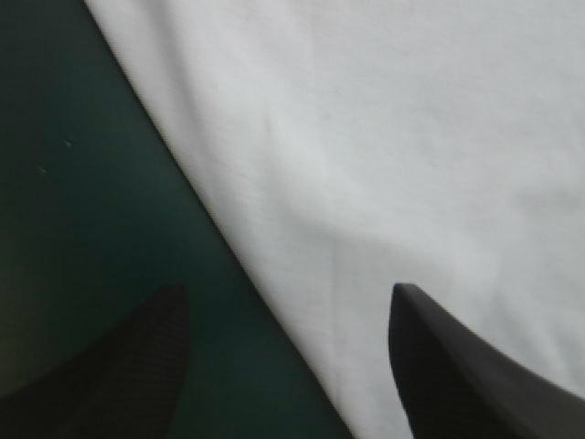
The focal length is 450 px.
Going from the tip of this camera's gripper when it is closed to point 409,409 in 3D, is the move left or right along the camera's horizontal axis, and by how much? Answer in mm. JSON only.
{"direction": "right", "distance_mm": 26}

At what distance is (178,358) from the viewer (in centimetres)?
10.9

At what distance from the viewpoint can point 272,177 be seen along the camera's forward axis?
7.49 inches

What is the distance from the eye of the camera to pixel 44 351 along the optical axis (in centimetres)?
16.8

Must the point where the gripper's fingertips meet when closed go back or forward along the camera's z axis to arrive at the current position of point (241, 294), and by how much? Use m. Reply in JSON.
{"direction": "forward", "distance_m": 0.070}

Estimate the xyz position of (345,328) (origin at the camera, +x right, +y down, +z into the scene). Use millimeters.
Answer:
(25, 58, 198)

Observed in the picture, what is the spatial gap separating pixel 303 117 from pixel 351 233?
5.5cm

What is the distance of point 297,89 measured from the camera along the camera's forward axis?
0.20m

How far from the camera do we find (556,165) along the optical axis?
23.0 centimetres

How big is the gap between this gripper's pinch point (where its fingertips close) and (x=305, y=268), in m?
0.07

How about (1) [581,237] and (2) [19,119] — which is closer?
(2) [19,119]

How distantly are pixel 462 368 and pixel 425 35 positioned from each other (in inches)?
6.89

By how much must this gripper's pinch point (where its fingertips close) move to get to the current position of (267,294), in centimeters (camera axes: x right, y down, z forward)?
(-1.1, 0.9, 7.0)

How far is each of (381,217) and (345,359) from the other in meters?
0.06

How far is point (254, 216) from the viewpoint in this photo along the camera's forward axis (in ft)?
0.62

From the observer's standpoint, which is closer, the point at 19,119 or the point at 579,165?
the point at 19,119

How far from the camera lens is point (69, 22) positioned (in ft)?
0.58

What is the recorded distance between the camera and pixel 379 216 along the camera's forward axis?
204mm

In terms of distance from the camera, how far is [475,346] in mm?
86

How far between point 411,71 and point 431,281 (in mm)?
98

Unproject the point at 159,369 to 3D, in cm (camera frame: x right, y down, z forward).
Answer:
(-2.7, 3.6, 9.6)

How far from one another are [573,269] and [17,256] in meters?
0.25

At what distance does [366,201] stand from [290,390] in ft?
0.29

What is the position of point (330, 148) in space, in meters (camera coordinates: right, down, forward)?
(0.018, -0.021, 0.200)
